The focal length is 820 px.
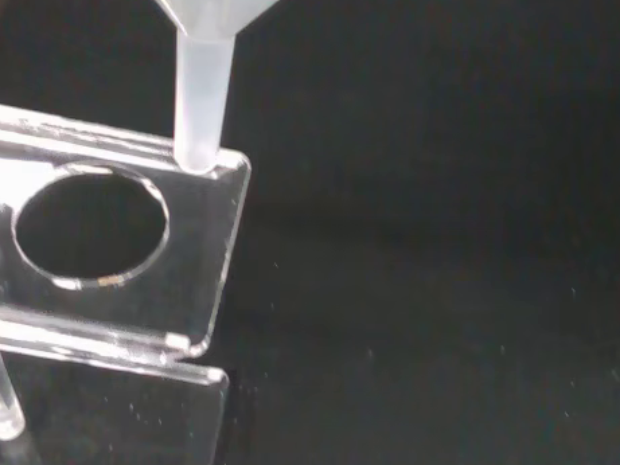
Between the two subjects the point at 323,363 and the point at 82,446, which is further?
the point at 323,363

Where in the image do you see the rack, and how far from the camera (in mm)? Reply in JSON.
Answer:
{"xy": [139, 225], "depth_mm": 477}

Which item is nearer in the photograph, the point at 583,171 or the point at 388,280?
the point at 388,280

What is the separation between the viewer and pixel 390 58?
592 millimetres

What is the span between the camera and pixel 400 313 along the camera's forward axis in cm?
46.6

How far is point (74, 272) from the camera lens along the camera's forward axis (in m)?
0.452

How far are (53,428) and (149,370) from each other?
0.055 m

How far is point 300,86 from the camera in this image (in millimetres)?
563

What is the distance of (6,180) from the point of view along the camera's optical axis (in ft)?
0.817

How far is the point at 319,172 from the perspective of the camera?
20.46 inches

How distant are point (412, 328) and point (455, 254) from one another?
61 mm

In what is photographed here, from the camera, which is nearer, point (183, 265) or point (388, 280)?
point (183, 265)

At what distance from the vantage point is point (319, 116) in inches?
21.61

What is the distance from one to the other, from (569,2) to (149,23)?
32.4cm

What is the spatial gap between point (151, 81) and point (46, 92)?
0.067 meters

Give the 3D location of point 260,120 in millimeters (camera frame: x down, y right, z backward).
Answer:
(-74, -33, -540)

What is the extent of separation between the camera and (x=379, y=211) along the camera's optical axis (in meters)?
0.508

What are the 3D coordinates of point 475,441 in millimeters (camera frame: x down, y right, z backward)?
(108, 85, -426)
